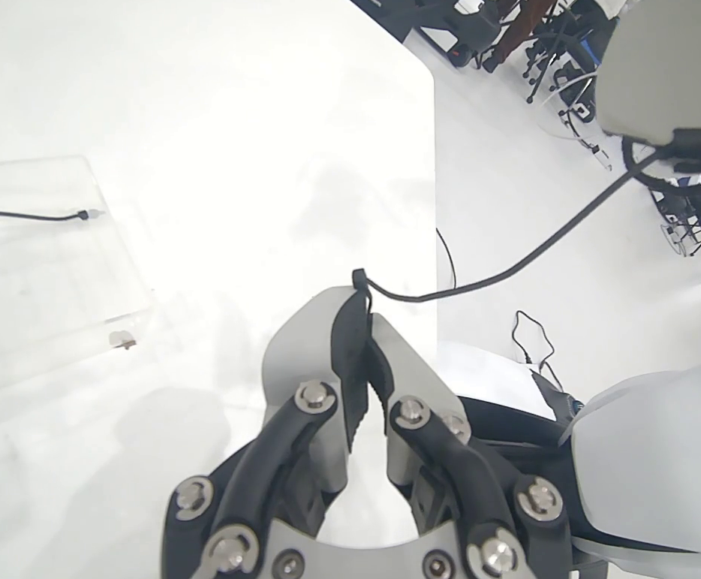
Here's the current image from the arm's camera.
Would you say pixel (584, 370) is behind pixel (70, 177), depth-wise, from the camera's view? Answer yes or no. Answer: Yes
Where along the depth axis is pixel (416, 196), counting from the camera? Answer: Approx. 41.8 cm
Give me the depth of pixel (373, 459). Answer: Approx. 25.1 cm
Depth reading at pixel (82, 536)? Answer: Approx. 15.6 cm
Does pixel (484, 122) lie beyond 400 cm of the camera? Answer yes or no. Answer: No
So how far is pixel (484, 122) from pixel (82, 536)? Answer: Approx. 255.8 cm
